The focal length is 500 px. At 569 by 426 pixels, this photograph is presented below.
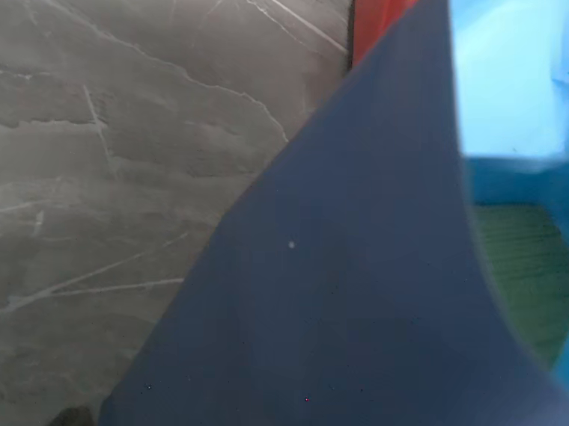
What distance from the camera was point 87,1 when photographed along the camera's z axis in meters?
0.272

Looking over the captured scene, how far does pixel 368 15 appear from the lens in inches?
14.00

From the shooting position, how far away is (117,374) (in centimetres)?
21.7

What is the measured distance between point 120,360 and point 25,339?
0.119 feet

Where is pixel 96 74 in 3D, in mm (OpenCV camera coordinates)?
(-96, -67, 259)

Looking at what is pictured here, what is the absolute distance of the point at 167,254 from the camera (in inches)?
9.60

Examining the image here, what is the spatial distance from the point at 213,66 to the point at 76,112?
86 millimetres

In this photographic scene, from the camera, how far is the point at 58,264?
0.721 ft

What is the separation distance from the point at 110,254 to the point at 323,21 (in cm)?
23.0

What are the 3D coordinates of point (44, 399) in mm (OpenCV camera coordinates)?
(-88, 63, 202)

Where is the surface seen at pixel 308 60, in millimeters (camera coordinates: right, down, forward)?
(16, -100, 342)

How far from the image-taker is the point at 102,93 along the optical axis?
25.7 cm

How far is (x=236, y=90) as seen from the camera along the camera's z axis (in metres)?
0.300

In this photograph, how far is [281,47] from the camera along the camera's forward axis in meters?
0.334

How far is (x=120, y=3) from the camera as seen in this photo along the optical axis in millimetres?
282
